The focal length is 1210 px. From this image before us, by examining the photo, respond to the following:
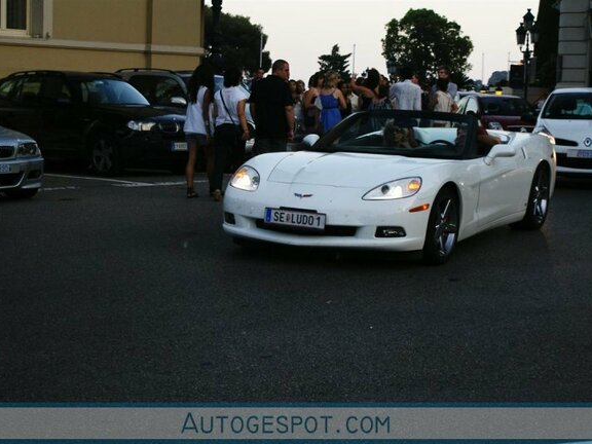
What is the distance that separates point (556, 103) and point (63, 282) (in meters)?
12.2

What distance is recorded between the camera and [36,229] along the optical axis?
441 inches

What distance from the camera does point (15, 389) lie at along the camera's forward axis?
5.30m

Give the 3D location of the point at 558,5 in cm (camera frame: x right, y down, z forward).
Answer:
(877, -723, 4027)

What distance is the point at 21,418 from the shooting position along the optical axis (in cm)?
483

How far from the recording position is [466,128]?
10.2 metres

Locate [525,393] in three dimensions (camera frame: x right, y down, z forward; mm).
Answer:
(1012, 754, 5312)

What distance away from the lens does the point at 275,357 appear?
597 centimetres

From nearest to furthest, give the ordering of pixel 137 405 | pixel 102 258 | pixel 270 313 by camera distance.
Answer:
1. pixel 137 405
2. pixel 270 313
3. pixel 102 258

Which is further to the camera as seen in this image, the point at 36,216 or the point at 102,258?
the point at 36,216

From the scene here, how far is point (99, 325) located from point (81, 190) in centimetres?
898

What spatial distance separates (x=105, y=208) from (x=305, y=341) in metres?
7.24

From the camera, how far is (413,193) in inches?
349

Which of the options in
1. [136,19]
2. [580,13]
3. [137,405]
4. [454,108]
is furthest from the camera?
[580,13]

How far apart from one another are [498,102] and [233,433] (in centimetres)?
2321

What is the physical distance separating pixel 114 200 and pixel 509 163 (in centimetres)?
525

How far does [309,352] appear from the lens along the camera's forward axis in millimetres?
6097

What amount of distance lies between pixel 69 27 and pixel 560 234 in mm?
19692

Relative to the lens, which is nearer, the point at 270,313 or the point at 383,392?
the point at 383,392

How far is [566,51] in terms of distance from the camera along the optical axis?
35777 millimetres

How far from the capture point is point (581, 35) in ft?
117

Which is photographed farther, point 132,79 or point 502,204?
point 132,79

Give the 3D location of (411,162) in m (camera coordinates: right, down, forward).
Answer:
(0.90, -0.46, 9.36)
